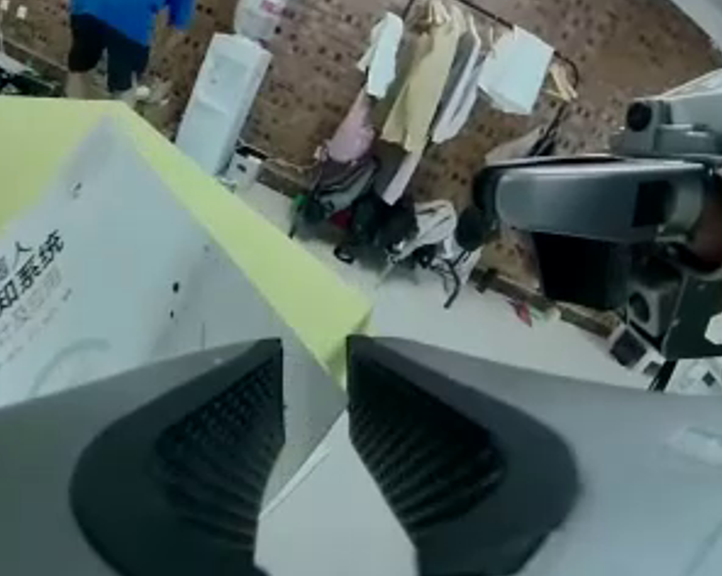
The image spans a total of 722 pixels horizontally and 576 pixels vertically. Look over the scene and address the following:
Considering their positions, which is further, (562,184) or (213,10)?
(213,10)

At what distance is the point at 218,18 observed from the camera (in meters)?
1.73

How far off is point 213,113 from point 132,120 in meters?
1.47

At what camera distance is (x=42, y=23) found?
1600mm

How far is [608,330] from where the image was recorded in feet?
10.19

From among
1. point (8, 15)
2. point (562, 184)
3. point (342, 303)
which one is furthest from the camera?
point (8, 15)

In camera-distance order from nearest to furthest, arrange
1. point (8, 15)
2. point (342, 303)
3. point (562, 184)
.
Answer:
point (562, 184) < point (342, 303) < point (8, 15)

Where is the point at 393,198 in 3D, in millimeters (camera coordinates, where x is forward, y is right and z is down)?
(1909, 180, -457)

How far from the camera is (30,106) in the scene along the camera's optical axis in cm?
38.0

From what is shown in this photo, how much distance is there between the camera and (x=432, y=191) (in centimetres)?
240.8

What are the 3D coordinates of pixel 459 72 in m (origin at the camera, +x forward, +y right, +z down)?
(1.451, 0.478, -0.931)

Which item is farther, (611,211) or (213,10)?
(213,10)

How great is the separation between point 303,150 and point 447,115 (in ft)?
3.42

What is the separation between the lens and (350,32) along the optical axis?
1.83 meters

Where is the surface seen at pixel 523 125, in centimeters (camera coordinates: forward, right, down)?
(217.3, 108.7, -98.0)

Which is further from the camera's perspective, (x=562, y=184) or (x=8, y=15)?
(x=8, y=15)

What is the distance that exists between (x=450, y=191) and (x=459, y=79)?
0.99 m

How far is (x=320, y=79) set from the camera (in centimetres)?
198.4

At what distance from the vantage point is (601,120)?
7.074 ft

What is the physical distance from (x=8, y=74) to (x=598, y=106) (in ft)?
12.29

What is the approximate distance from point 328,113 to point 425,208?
849 mm

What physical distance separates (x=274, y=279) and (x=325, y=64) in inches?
79.44

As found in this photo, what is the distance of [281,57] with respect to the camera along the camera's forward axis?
6.229 ft
